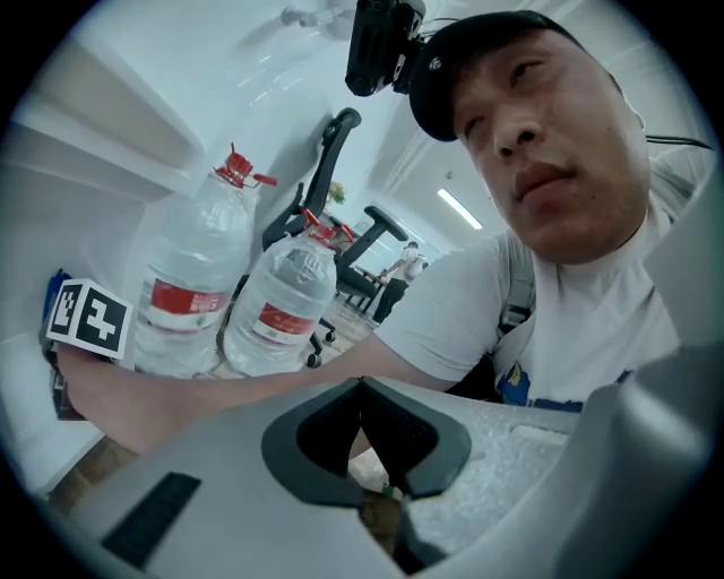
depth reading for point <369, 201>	403.3 centimetres
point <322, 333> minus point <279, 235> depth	58.4 centimetres
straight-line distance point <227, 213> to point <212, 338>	32.2 centimetres
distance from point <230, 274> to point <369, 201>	435.1 centimetres
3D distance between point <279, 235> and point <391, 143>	350.1 centimetres
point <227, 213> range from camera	25.5 centimetres
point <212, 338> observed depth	35.3 centimetres
